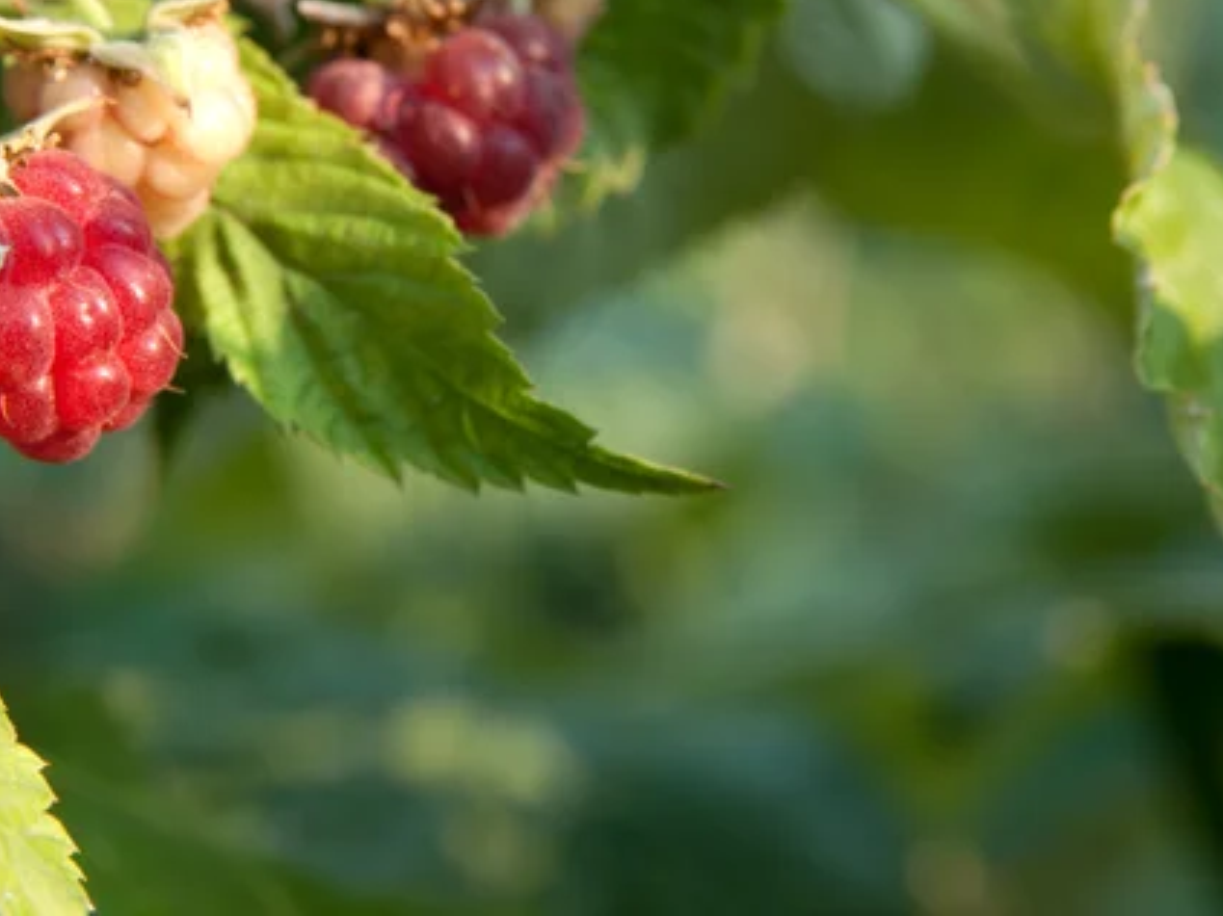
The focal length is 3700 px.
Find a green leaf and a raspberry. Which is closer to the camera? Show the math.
Green leaf: at (374, 319), depth ≈ 26.4 cm
Raspberry: at (62, 310), depth ≈ 23.7 cm
Comparison: 23.7 < 26.4
Closer: raspberry
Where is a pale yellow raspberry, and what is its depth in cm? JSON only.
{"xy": [148, 114], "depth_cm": 25.3}
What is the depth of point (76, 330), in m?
0.237
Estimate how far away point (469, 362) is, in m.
0.258
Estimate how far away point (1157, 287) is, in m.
0.298
